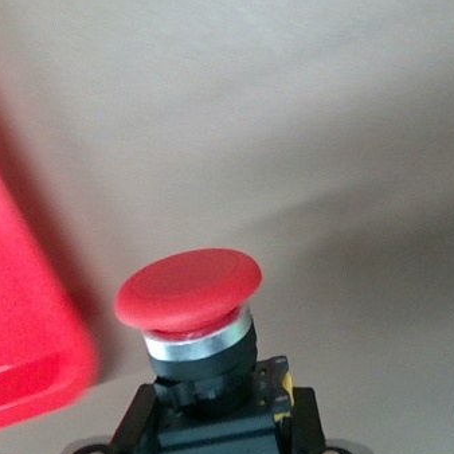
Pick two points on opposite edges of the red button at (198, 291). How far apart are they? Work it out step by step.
True size ≈ 3.8 cm
Edges: (116, 306), (261, 280)
Size in pixels = √((261 − 116)² + (306 − 280)²) = 147 px
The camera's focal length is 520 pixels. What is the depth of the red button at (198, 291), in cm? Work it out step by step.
Depth = focal length × true size / size in pixels = 520 × 3.8 / 147 = 13.4 cm
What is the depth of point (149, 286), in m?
0.140
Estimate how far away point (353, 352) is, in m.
0.291
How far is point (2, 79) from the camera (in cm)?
26.9
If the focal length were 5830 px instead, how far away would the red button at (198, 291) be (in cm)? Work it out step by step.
Depth = focal length × true size / size in pixels = 5830 × 3.8 / 147 = 150.7 cm
